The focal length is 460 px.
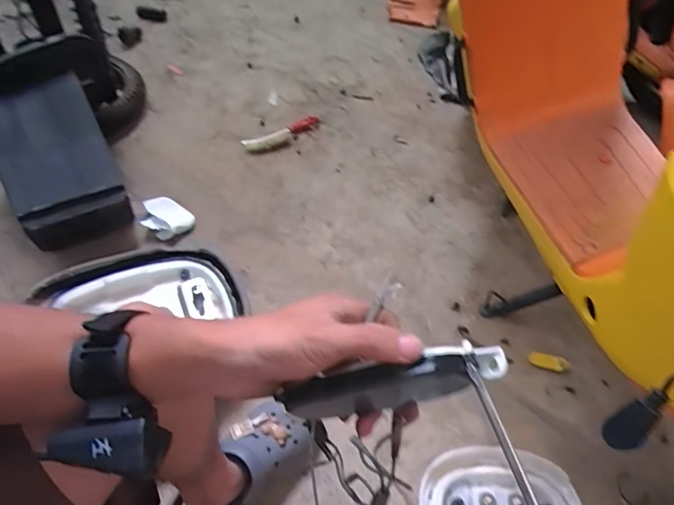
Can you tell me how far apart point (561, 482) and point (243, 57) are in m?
1.250

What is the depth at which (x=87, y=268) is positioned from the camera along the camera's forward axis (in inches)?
30.79

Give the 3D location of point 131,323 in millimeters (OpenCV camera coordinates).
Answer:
(-129, 45, 289)

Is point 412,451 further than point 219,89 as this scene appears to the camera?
No

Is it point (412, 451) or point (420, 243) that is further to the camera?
point (420, 243)

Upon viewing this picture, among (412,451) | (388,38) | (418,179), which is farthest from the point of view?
(388,38)

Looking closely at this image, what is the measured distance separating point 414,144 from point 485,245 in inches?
13.54

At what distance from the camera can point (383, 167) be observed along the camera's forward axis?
113.1 centimetres

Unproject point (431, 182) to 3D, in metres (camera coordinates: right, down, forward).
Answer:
(0.232, -0.171, 1.123)

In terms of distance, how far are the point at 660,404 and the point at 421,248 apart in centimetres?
62.0

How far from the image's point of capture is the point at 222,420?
75.9 cm

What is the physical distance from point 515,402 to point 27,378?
740 millimetres

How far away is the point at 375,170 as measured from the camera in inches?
44.15

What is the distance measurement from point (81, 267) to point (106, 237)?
14.6cm

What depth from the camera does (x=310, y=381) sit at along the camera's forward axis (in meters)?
0.284

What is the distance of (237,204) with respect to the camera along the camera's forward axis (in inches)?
39.94

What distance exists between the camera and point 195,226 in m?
0.953

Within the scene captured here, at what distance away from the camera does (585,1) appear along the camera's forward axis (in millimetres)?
782

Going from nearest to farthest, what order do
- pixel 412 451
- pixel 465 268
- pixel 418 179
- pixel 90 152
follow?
pixel 412 451 → pixel 90 152 → pixel 465 268 → pixel 418 179

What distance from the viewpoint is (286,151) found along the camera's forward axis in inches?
44.07

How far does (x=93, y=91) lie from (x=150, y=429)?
34.28 inches

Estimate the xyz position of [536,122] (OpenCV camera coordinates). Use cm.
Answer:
(38.2, -24.9, 87.6)

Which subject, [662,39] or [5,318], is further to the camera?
[662,39]
